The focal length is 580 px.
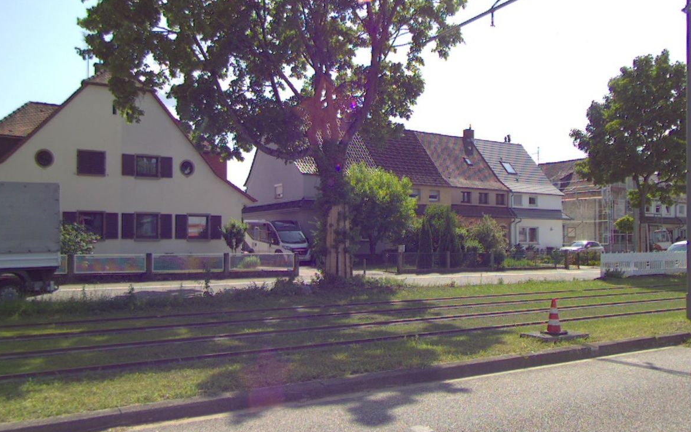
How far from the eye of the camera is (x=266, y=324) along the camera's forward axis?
1020 centimetres

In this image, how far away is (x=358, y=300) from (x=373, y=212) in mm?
21535

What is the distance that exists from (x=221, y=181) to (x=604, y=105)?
18.9m

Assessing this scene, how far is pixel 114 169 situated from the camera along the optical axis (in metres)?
27.2

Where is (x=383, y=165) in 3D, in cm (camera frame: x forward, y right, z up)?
(4284, 278, 359)

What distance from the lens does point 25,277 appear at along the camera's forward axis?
1297 cm

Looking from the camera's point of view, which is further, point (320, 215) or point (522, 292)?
point (320, 215)

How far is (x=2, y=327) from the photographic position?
9.67 metres

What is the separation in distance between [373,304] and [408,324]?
8.09ft

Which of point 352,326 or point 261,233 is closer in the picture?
point 352,326

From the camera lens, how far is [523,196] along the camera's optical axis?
49.2 meters

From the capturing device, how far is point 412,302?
542 inches

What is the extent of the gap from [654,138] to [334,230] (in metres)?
15.5

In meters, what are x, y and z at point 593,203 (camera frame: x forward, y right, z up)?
(54.68, 22.97, 1.08)

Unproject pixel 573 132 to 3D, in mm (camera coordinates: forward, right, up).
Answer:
(28193, 10881, 3795)

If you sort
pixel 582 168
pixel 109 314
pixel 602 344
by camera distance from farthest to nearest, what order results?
pixel 582 168, pixel 109 314, pixel 602 344

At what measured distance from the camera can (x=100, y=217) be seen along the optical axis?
26853mm

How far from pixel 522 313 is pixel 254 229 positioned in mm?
26532

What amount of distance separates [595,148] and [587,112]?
6.38 ft

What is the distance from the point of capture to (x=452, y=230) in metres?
31.2

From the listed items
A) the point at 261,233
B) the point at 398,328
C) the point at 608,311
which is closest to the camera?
the point at 398,328

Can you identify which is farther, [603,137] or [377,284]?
[603,137]

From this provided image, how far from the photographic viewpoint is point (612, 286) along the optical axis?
19.0 meters
